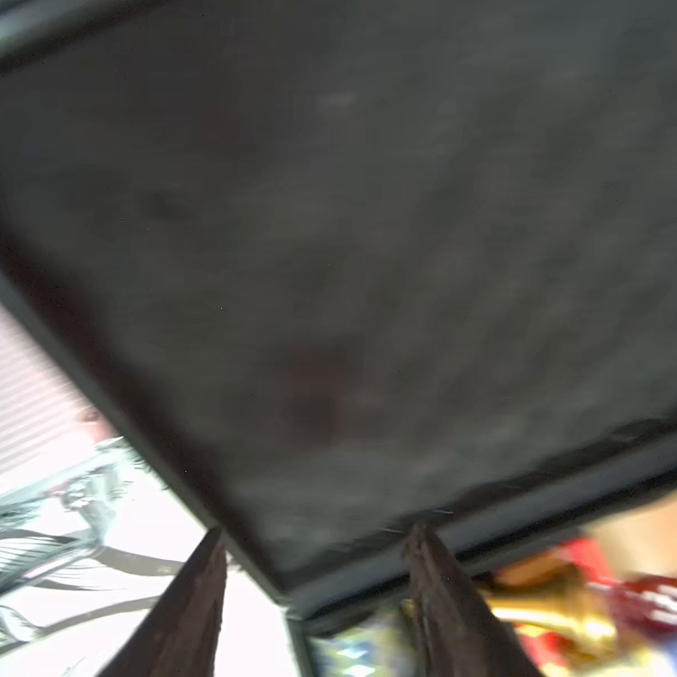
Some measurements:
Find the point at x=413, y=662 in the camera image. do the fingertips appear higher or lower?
The fingertips are higher in the camera image.
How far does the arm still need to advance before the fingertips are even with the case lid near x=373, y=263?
About 1.6 in along the axis.
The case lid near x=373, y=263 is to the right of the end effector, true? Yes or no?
Yes.
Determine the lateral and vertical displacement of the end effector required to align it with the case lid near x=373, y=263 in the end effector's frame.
It's 0.5 in right and 2.2 in up in the gripper's frame.
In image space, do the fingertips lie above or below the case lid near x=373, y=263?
The fingertips appear below the case lid near x=373, y=263 in the camera image.
